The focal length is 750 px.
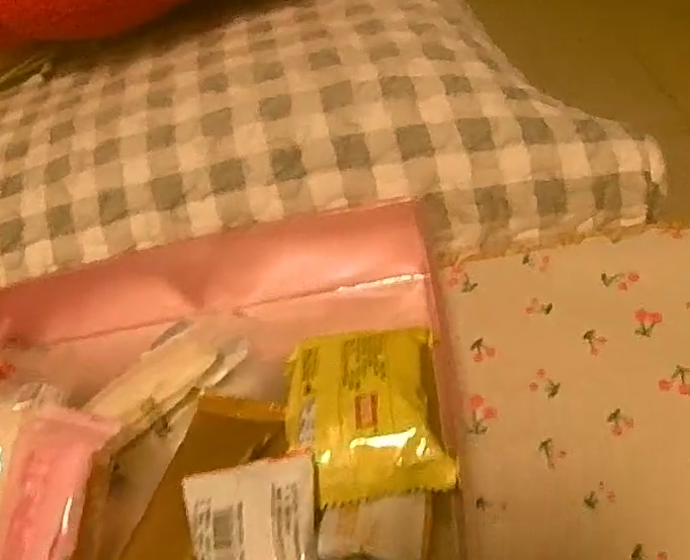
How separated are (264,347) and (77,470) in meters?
0.11

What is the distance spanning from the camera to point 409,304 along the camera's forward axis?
1.142 ft

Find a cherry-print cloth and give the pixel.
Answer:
[683,422]

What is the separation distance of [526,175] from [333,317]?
4.66 inches

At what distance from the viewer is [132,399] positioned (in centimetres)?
31.1

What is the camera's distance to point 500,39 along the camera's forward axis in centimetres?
129.1

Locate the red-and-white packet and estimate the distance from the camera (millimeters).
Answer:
[253,538], 242 millimeters

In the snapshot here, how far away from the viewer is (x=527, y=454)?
0.910 feet

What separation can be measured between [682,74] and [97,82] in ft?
3.17

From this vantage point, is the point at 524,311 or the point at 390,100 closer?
the point at 524,311

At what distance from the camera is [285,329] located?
353 mm

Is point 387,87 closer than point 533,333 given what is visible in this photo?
No

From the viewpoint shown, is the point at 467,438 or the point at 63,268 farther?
the point at 63,268

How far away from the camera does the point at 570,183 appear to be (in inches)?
14.30

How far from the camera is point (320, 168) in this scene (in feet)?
1.20

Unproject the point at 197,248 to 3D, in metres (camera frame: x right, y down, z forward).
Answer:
(-0.069, -0.016, 0.353)

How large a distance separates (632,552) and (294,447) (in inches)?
4.97

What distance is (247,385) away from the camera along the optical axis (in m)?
0.33

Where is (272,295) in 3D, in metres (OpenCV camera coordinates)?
(-0.035, 0.008, 0.366)
